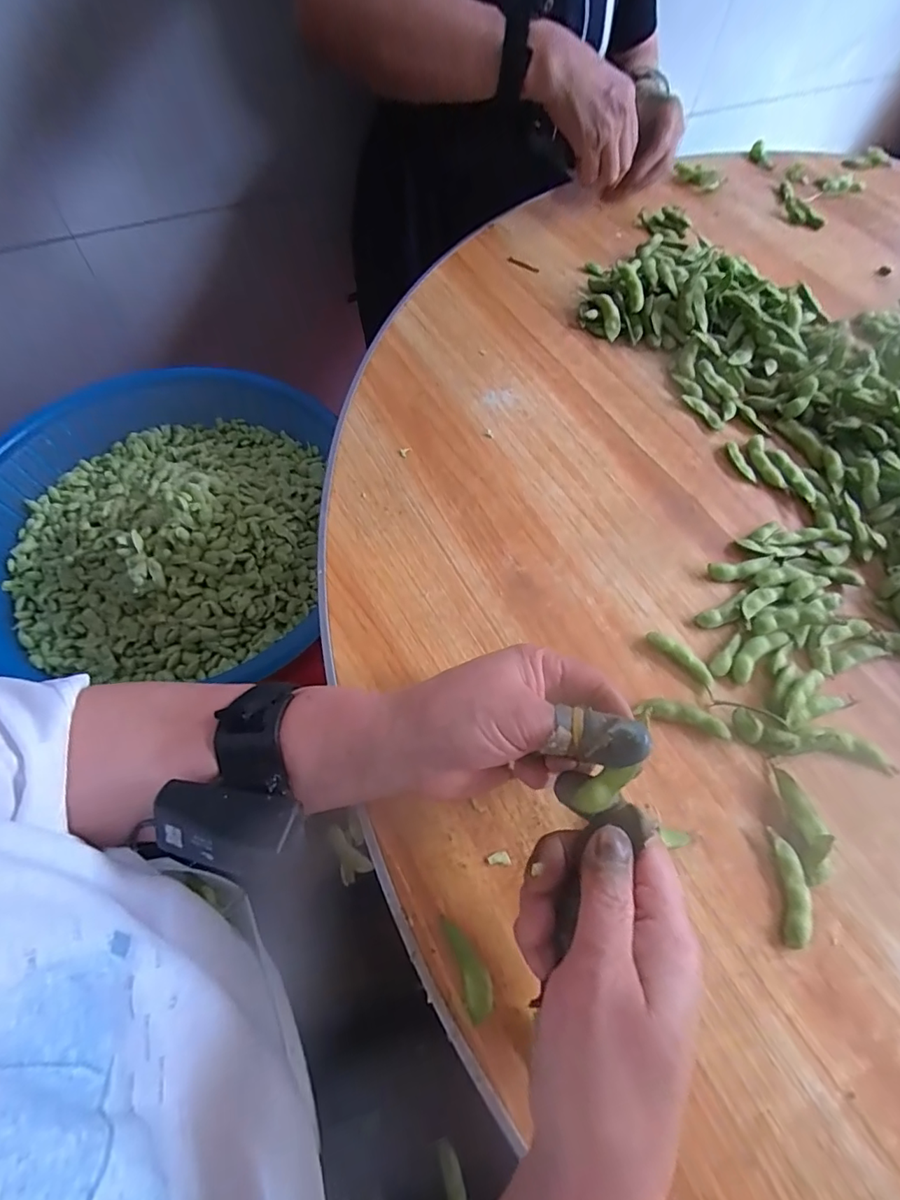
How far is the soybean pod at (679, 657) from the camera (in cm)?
33.8
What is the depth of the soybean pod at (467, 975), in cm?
25.8
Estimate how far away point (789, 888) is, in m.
0.28
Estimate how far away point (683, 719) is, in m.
0.32
